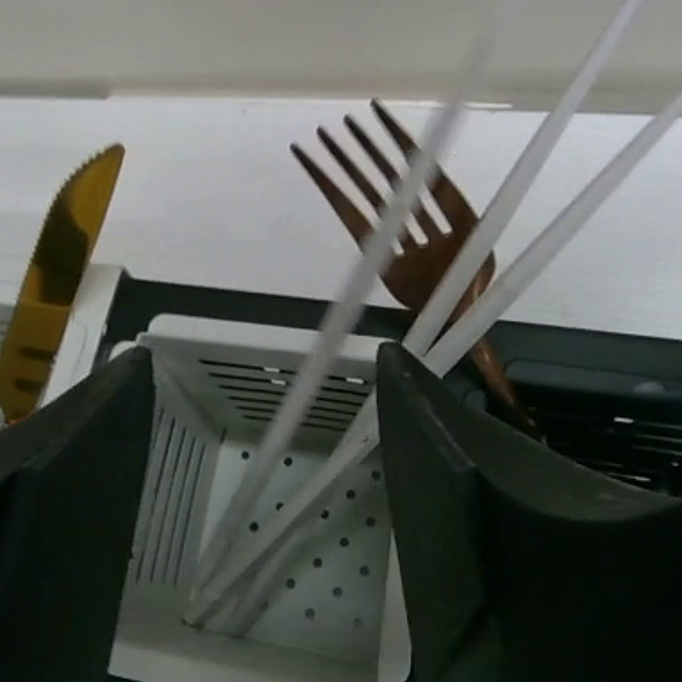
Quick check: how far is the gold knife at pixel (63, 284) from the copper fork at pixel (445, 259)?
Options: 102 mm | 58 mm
102 mm
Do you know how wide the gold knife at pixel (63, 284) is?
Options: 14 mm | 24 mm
14 mm
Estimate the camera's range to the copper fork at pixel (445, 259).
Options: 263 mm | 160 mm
160 mm
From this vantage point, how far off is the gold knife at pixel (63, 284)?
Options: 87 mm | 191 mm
191 mm
